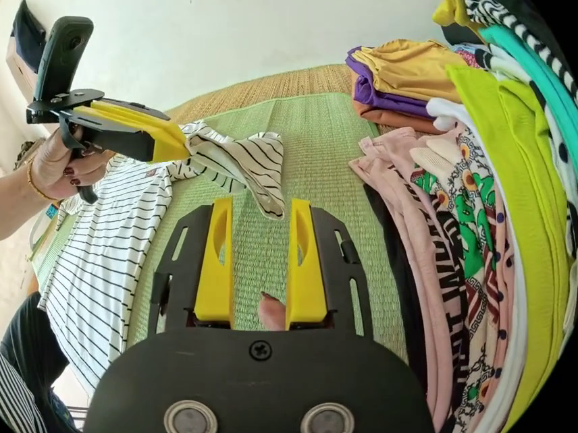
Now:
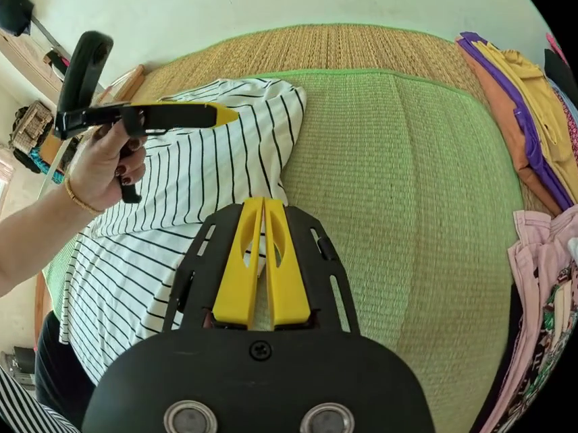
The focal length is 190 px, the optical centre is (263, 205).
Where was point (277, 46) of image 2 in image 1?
[218, 100]
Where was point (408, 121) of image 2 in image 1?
[276, 122]
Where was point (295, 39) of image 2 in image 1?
[230, 93]
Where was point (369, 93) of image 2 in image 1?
[258, 115]
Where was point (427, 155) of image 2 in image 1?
[282, 135]
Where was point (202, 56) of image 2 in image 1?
[174, 111]
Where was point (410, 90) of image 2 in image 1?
[288, 106]
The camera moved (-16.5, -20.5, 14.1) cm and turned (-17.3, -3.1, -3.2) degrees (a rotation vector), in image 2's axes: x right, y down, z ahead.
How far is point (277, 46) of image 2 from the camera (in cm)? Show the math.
In image 1: (218, 100)
Lens distortion: too large to triangulate
Depth ~ 43.6 cm
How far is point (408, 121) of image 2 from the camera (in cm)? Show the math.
In image 1: (276, 122)
Lens distortion: too large to triangulate
Depth ~ 23.9 cm
